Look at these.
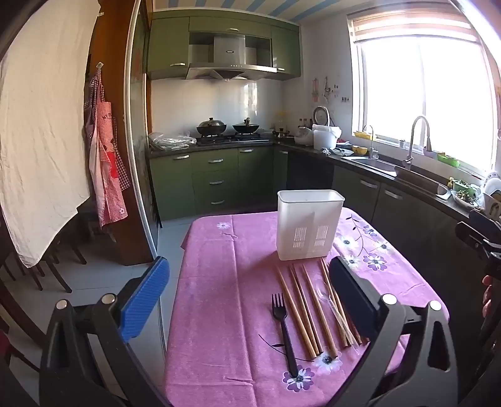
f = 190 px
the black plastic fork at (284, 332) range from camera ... 0.271 meters.
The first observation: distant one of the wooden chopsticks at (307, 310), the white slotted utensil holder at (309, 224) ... The white slotted utensil holder.
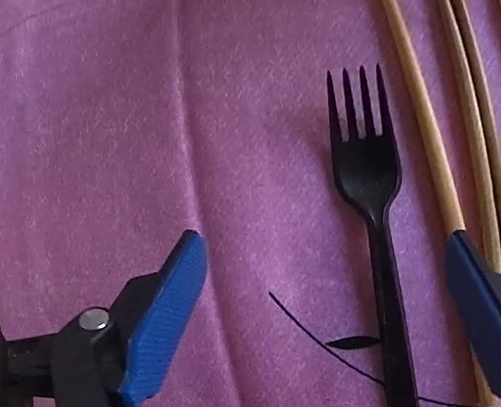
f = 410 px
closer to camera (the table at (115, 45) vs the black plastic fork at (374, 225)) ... The black plastic fork.
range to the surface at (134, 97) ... 0.177 meters.
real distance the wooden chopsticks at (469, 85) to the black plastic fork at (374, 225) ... 0.069 meters.
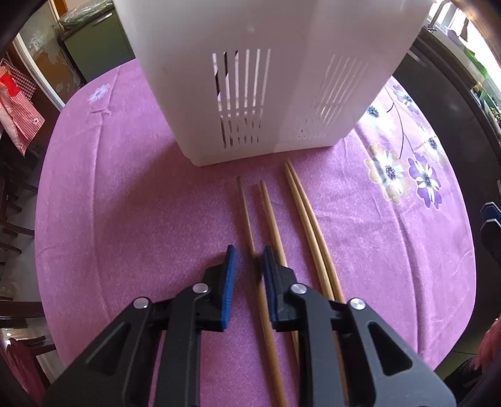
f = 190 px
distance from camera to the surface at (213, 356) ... 0.106 meters.
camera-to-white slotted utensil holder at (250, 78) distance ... 0.073 meters.
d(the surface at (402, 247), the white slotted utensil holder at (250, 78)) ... 0.181 meters.
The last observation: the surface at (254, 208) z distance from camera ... 0.139 meters.
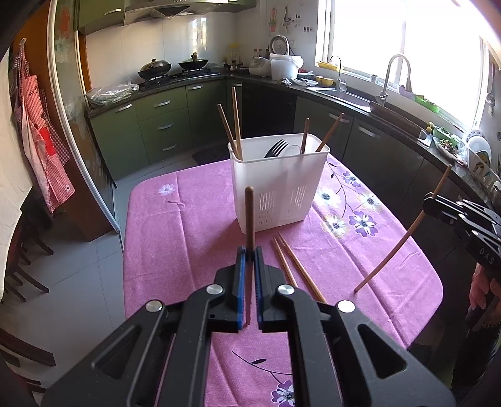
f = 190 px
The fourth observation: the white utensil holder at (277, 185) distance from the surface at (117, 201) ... 1.670 meters.
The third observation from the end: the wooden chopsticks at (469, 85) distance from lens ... 0.143 meters.
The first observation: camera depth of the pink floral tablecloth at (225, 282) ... 0.388 meters.
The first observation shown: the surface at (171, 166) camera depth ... 1.696 meters.
